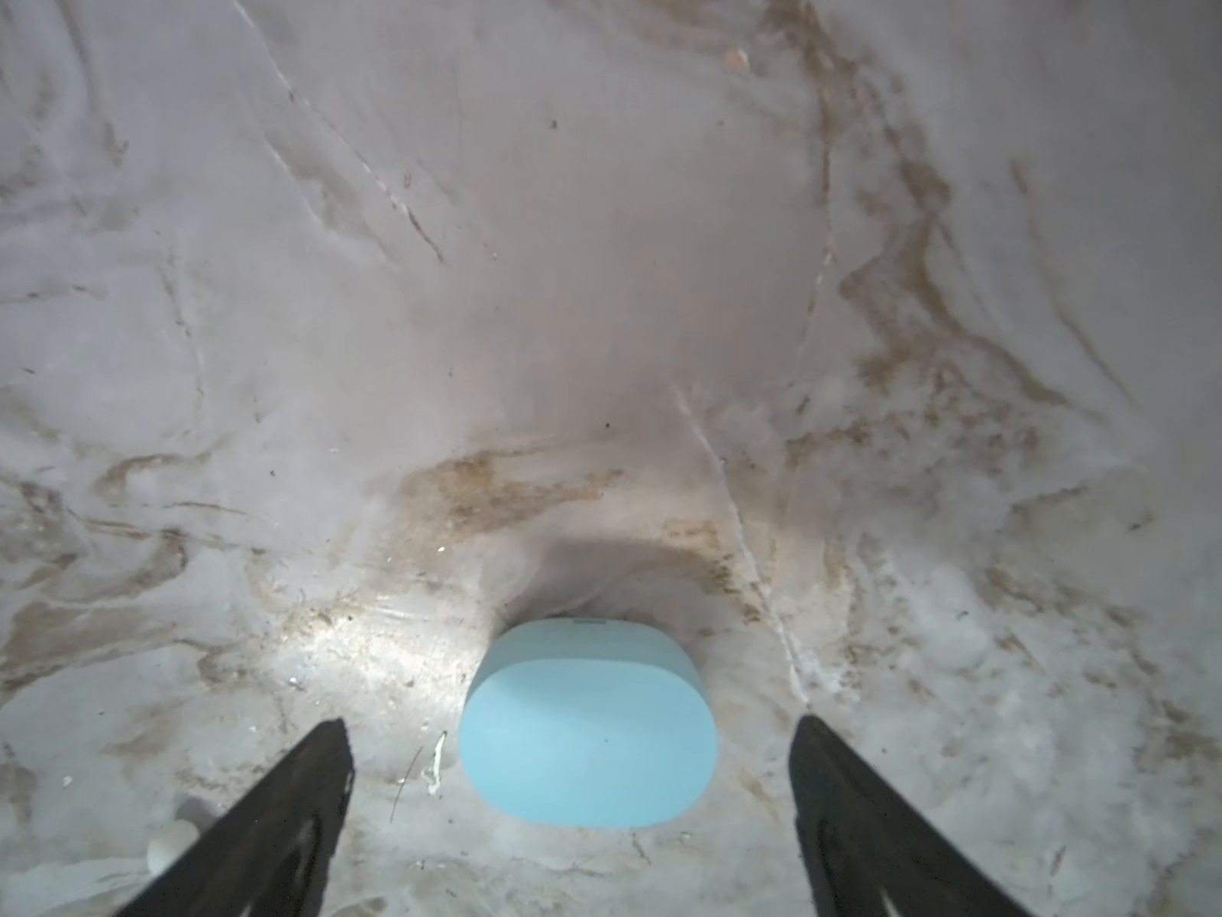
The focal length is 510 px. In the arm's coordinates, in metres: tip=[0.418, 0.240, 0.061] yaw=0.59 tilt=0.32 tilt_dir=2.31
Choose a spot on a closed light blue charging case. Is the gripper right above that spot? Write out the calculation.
Closed light blue charging case: at (585, 725)
Going straight down, the gripper lands at: (578, 691)
Gap right in the image ≈ 0.002 m
Gap up in the image ≈ -0.008 m
Image right, in the arm's axes = (cos(yaw), sin(yaw)) = (cos(0.59), sin(0.59)) = (0.831, 0.556)
Image up, in the arm's axes = (-sin(yaw), cos(yaw)) = (-0.556, 0.831)
Move = gap right · image right + gap up · image up = 0.002 · (0.831, 0.556) + (-0.008) · (-0.556, 0.831) = (0.006, -0.006) m
Target = tip + move = (0.418, 0.240) + (0.006, -0.006) = (0.424, 0.234) m
Distance to move = √(0.006² + (-0.006)²) = 0.008 m
Lined up (within 0.02 m)? 0.008 < 0.02, so yes
